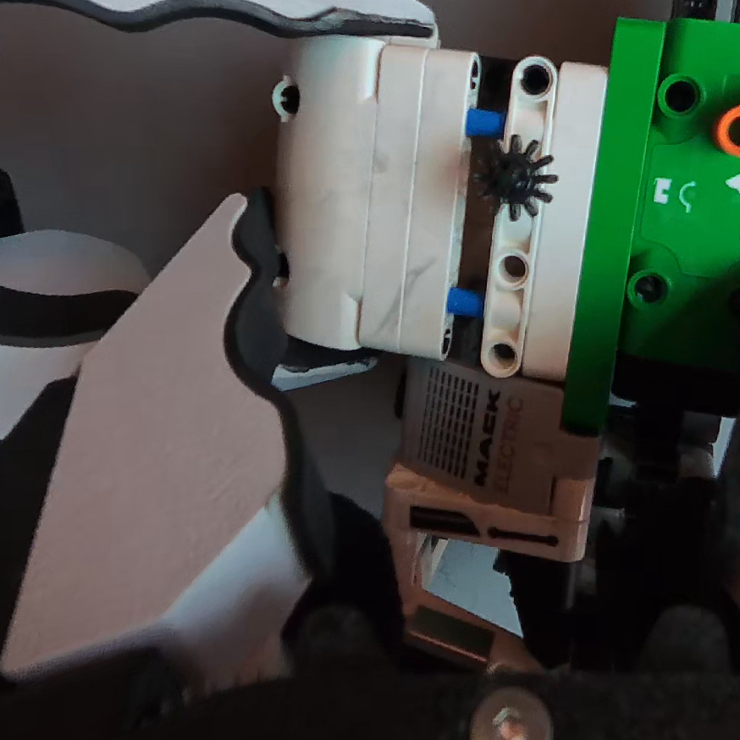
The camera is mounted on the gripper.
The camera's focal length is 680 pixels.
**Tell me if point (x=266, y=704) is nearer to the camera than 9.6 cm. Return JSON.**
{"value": true}

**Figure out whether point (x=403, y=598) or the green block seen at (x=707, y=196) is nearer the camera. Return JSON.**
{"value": "green block seen at (x=707, y=196)"}

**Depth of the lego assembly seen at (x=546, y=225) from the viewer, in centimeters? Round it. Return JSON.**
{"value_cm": 11}

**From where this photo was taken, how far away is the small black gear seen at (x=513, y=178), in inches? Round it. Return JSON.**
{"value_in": 4}

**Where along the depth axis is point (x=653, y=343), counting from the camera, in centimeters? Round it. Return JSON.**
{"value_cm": 11}

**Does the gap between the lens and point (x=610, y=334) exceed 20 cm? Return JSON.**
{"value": false}

